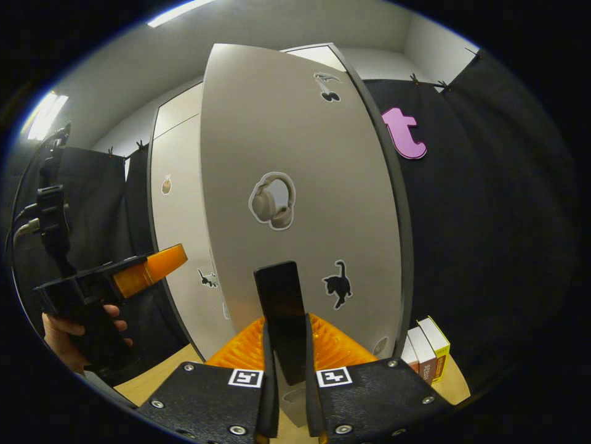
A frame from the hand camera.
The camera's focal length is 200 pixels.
Measure the surface at [385, 201] to the surface at [396, 148], straight line. A rough figure will do.
Answer:
about 0.52 metres
Please tell me whether the surface at [241, 246] or the surface at [385, 201] is farther from the camera.
Answer:
the surface at [385, 201]
Please determine how far apart the surface at [441, 150] and the surface at [271, 259] are. A rough figure will do.
Answer:
about 0.82 metres
